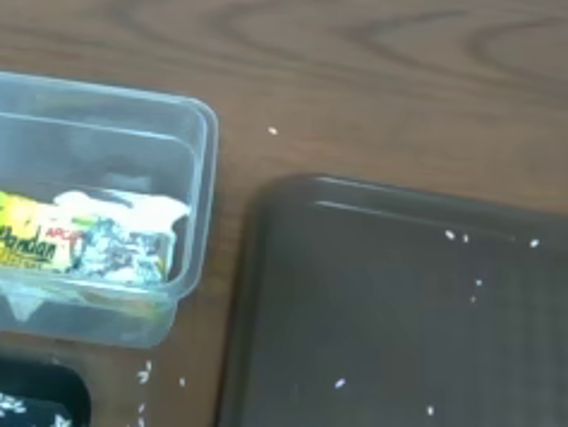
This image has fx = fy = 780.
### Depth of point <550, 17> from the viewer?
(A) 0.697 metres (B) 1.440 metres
(A)

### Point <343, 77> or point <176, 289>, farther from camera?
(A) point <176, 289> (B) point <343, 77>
(B)

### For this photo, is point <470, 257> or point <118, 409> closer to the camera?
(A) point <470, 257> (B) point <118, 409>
(B)

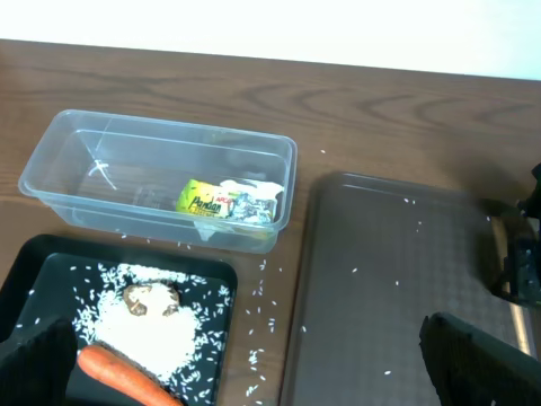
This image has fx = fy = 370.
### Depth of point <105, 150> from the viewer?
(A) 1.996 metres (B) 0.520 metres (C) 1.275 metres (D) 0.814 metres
(B)

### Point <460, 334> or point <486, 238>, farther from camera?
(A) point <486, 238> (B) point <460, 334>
(A)

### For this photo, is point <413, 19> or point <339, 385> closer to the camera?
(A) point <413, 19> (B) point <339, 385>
(B)

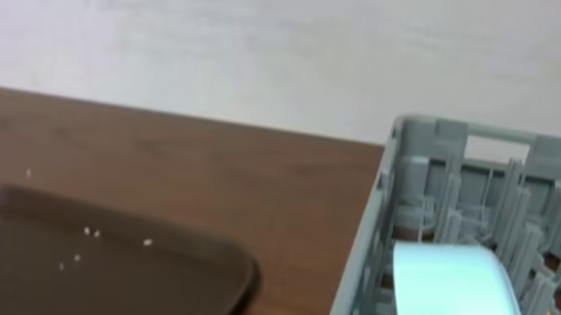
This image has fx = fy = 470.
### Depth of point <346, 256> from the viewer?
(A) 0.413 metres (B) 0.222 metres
(A)

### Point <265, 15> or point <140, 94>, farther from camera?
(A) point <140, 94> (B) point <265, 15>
(A)

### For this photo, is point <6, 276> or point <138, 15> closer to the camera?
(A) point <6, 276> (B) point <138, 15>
(A)

